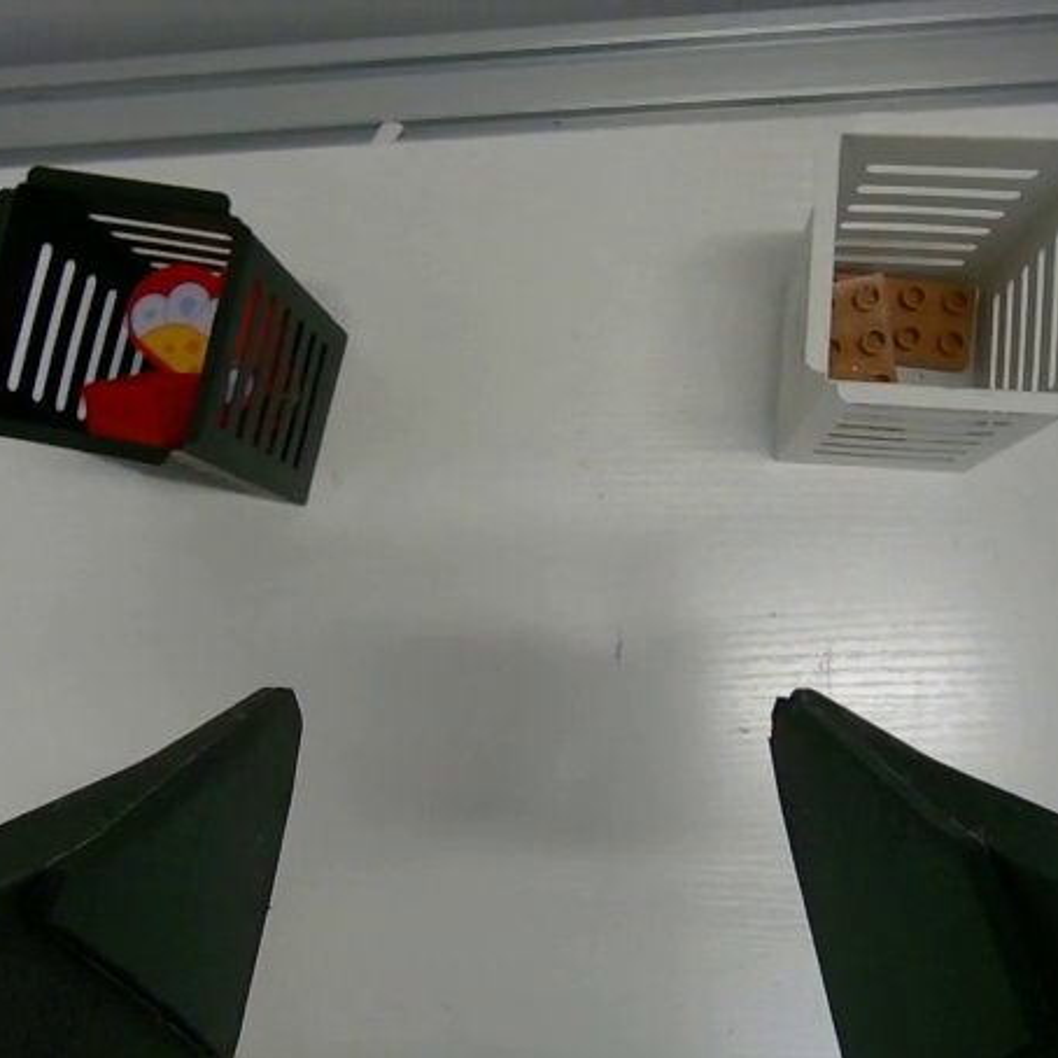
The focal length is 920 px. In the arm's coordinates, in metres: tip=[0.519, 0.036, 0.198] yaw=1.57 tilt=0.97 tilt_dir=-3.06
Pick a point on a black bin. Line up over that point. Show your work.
Black bin: at (290, 385)
Where the gripper would land: (601, 687)
Gap right in the picture ≈ -0.110 m
Gap up in the picture ≈ 0.110 m
Picture right, in the arm's axes = (cos(yaw), sin(yaw)) = (cos(1.57), sin(1.57)) = (0.001, 1.000)
Picture up, in the arm's axes = (-sin(yaw), cos(yaw)) = (-1.000, 0.001)
Move = gap right × picture right + gap up × picture up = -0.110 × (0.001, 1.000) + 0.110 × (-1.000, 0.001) = (-0.110, -0.110) m
Target = tip + move = (0.519, 0.036) + (-0.110, -0.110) = (0.409, -0.074) m
Distance to move = √((-0.110)² + (-0.110)²) = 0.156 m
Lined up already (within 0.02 m)? 0.156 ≥ 0.02, so no
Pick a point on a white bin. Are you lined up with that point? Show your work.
White bin: at (947, 432)
Where the gripper would land: (601, 687)
Gap right in the picture ≈ 0.113 m
Gap up in the picture ≈ 0.079 m
Picture right, in the arm's axes = (cos(yaw), sin(yaw)) = (cos(1.57), sin(1.57)) = (0.001, 1.000)
Picture up, in the arm's axes = (-sin(yaw), cos(yaw)) = (-1.000, 0.001)
Move = gap right × picture right + gap up × picture up = 0.113 × (0.001, 1.000) + 0.079 × (-1.000, 0.001) = (-0.079, 0.113) m
Target = tip + move = (0.519, 0.036) + (-0.079, 0.113) = (0.440, 0.149) m
Distance to move = √((-0.079)² + 0.113²) = 0.138 m
Lined up (within 0.02 m)? 0.138 ≥ 0.02, so no
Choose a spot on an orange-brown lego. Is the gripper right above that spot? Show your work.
Orange-brown lego: at (903, 322)
Where the gripper would land: (601, 687)
Gap right in the picture ≈ 0.117 m
Gap up in the picture ≈ 0.136 m
Picture right, in the arm's axes = (cos(yaw), sin(yaw)) = (cos(1.57), sin(1.57)) = (0.001, 1.000)
Picture up, in the arm's axes = (-sin(yaw), cos(yaw)) = (-1.000, 0.001)
Move = gap right × picture right + gap up × picture up = 0.117 × (0.001, 1.000) + 0.136 × (-1.000, 0.001) = (-0.136, 0.117) m
Target = tip + move = (0.519, 0.036) + (-0.136, 0.117) = (0.383, 0.153) m
Distance to move = √((-0.136)² + 0.117²) = 0.179 m
Lined up (within 0.02 m)? 0.179 ≥ 0.02, so no
